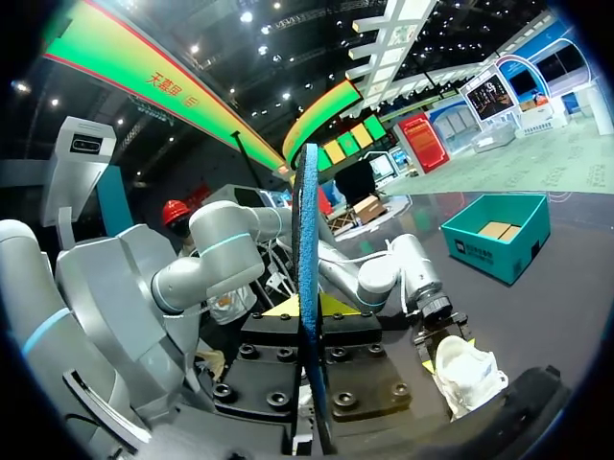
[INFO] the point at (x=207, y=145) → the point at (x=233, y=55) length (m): 3.60
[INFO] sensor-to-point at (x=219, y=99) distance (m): 4.98
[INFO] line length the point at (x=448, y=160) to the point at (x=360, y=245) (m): 5.63
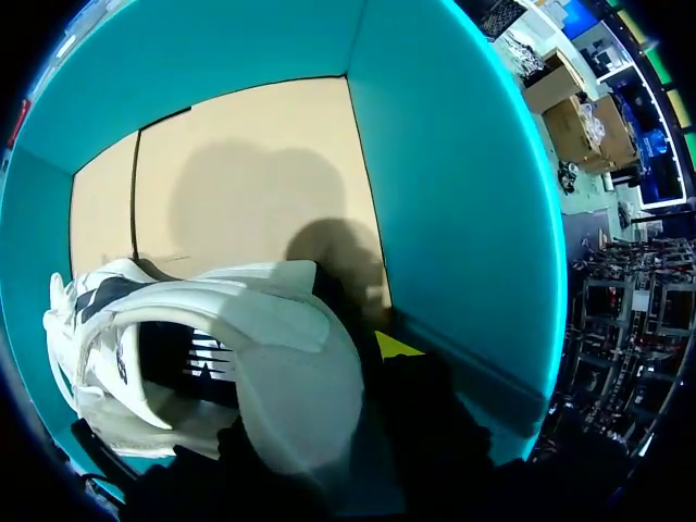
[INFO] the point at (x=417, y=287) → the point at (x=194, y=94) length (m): 0.23
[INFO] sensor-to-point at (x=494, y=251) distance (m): 0.06
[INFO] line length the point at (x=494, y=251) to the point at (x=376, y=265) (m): 0.11
